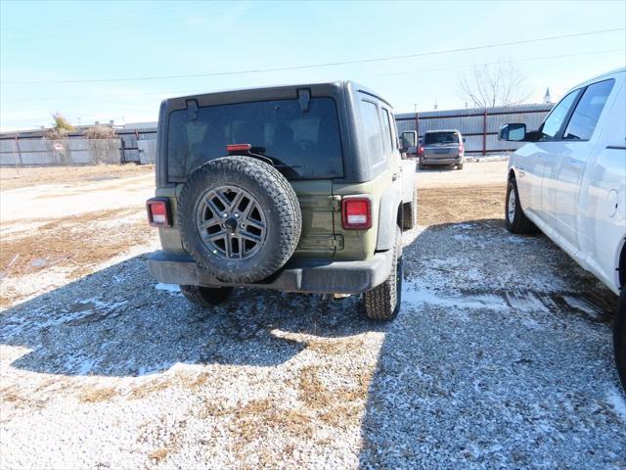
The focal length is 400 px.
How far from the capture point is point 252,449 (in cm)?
224

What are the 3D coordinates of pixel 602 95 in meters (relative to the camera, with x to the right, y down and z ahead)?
(2.41, -1.16, 3.31)

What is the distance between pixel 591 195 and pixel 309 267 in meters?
2.11

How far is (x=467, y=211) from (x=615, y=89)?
485 centimetres

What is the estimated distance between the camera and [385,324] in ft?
11.5

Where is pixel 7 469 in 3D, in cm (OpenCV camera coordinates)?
(-174, 133, 226)

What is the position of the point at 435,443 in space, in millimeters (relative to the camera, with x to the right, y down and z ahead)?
(675, 1143, 2186)

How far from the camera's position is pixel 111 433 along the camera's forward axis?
2.46 meters

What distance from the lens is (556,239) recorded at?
3.91 meters

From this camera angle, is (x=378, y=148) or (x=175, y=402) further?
(x=378, y=148)

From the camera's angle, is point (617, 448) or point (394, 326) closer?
point (617, 448)

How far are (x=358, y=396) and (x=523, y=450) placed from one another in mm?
968

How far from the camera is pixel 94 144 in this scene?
30.4m

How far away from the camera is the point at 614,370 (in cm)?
265

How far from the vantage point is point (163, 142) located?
328 centimetres

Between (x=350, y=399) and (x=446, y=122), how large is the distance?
21403 mm

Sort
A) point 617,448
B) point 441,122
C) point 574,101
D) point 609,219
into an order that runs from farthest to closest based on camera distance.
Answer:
point 441,122 → point 574,101 → point 609,219 → point 617,448

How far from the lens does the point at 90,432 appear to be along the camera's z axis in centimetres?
248

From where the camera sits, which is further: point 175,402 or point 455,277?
point 455,277

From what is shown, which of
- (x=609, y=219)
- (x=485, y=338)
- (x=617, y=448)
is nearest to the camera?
(x=617, y=448)

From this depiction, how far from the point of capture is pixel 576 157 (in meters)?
3.29

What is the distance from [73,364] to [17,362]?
55 centimetres

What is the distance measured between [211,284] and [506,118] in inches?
848
